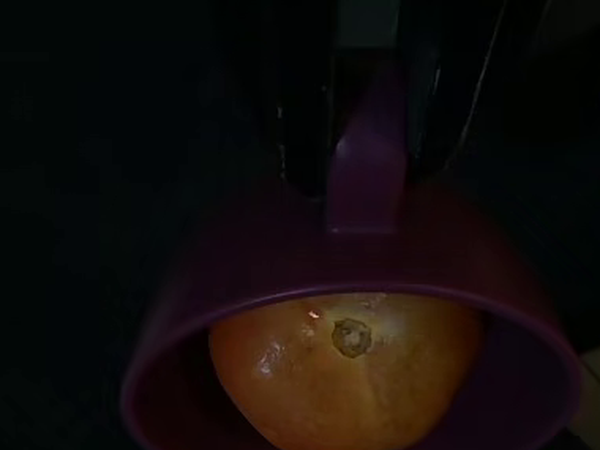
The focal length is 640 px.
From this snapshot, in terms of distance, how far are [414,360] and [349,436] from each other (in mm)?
23

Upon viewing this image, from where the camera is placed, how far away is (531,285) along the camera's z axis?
107 mm

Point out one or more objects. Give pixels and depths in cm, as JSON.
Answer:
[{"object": "orange", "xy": [345, 375], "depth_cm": 13.4}]

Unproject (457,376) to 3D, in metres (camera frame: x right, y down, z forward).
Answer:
(0.035, 0.034, 0.143)

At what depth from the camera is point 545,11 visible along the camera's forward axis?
2.80 inches

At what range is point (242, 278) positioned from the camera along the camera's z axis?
0.096 metres

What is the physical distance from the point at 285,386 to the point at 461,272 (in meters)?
0.055

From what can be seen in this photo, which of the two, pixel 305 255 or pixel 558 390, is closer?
pixel 305 255

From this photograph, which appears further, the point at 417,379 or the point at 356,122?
the point at 417,379

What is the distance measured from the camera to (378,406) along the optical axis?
13.6 centimetres

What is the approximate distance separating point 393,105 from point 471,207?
0.037m

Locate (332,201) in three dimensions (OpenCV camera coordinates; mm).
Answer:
(5, -3, 94)

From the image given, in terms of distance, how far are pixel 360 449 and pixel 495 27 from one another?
10.1cm

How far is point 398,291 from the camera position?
0.300 ft

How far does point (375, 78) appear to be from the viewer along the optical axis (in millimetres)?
85

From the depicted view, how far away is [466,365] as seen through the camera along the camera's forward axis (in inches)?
5.67

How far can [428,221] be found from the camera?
0.102m
